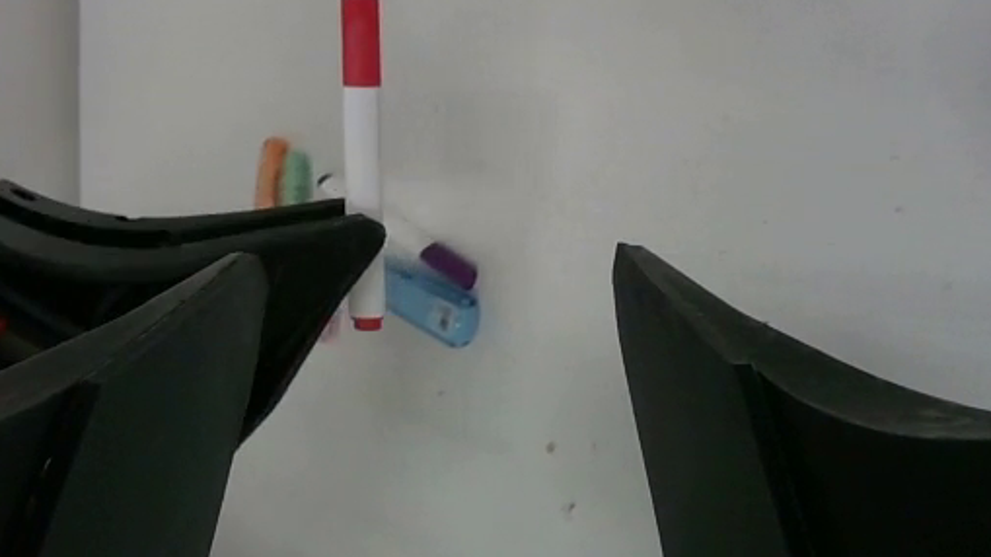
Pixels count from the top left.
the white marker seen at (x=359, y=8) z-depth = 25 cm.
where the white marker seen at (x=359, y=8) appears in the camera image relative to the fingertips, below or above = Above.
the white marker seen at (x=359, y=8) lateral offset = Left: 3 cm.
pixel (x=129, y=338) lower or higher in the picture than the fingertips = Lower.
